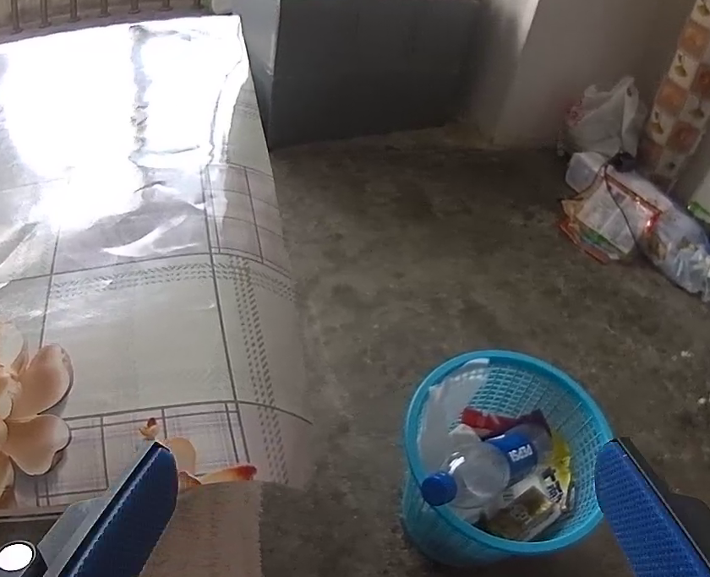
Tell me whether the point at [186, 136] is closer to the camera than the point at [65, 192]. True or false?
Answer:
False
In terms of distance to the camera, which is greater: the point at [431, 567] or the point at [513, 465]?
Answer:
The point at [431, 567]
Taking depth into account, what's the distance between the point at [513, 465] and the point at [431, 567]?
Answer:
About 22.5 cm
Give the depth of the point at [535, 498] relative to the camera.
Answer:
About 54.3 cm
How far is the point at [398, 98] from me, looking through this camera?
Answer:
About 132.2 cm
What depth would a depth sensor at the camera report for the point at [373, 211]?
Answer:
About 113.4 cm
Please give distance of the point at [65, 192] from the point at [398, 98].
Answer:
About 113.8 cm
